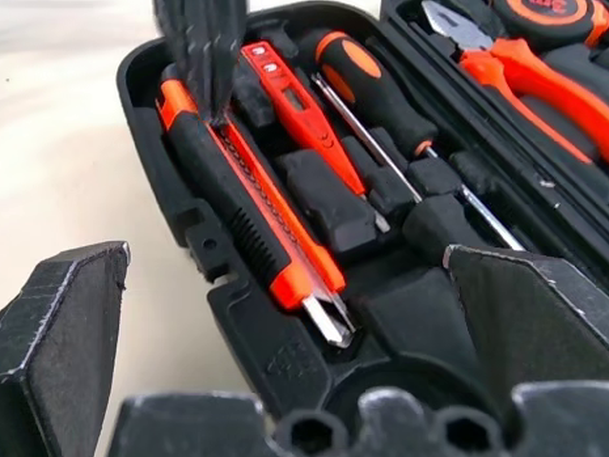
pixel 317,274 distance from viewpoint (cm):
20
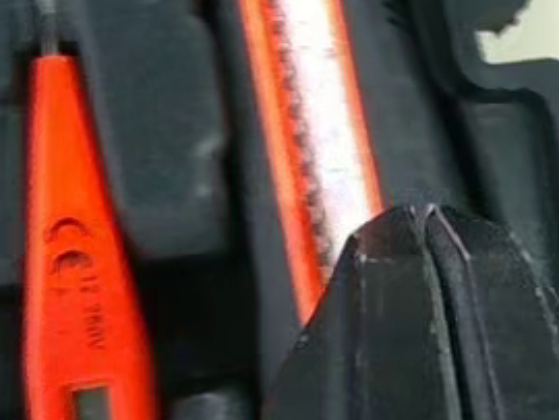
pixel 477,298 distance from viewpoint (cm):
7
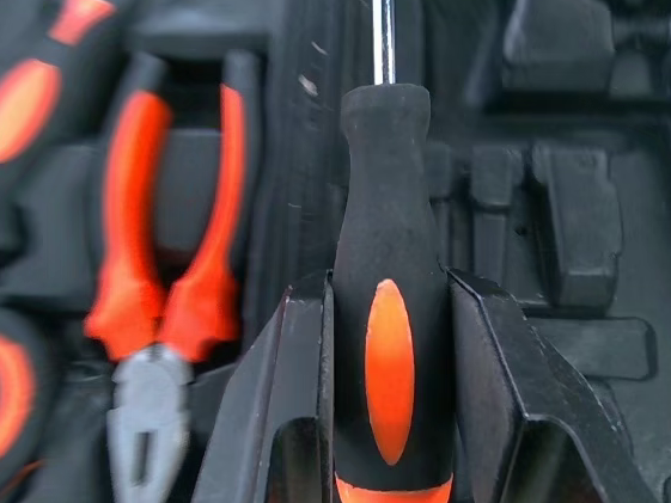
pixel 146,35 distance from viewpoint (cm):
17
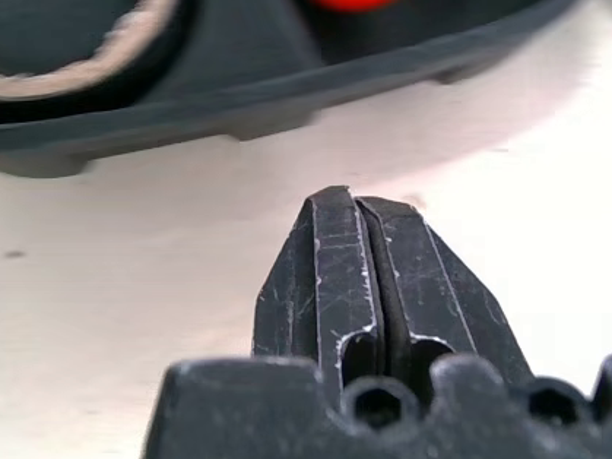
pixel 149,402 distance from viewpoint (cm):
12
